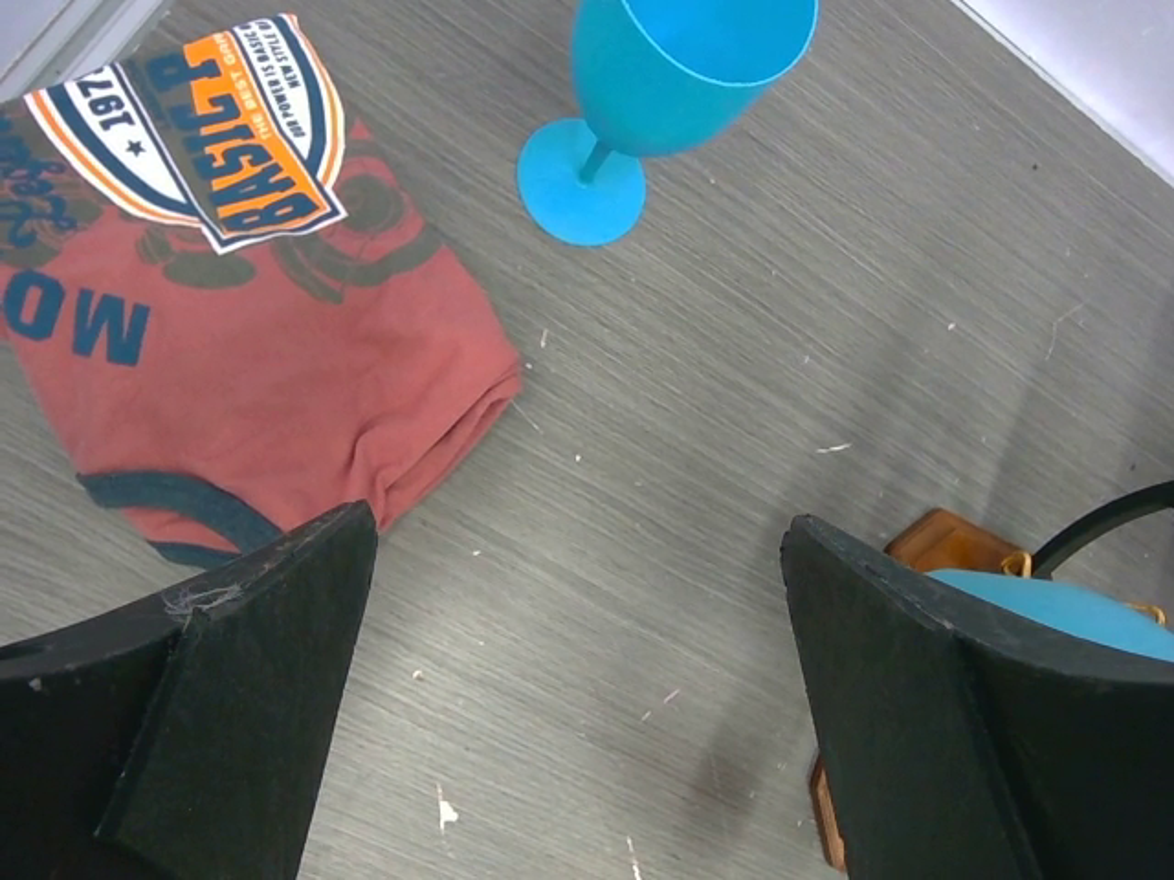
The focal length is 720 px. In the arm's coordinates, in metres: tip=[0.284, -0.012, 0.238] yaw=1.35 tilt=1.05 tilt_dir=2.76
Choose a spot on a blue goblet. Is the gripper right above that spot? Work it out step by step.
Blue goblet: at (666, 72)
Going straight down, the gripper lands at: (455, 538)
Error right in the image ≈ 0.048 m
Error up in the image ≈ 0.157 m
Image right, in the arm's axes = (cos(yaw), sin(yaw)) = (cos(1.35), sin(1.35)) = (0.219, 0.976)
Image up, in the arm's axes = (-sin(yaw), cos(yaw)) = (-0.976, 0.219)
Move = error right * image right + error up * image up = 0.048 * (0.219, 0.976) + 0.157 * (-0.976, 0.219) = (-0.143, 0.081) m
Goal = tip + move = (0.284, -0.012) + (-0.143, 0.081) = (0.141, 0.069) m
Distance to move = sqrt((-0.143)^2 + 0.081^2) = 0.164 m
Lined up (within 0.02 m)? 0.164 >= 0.02, so no
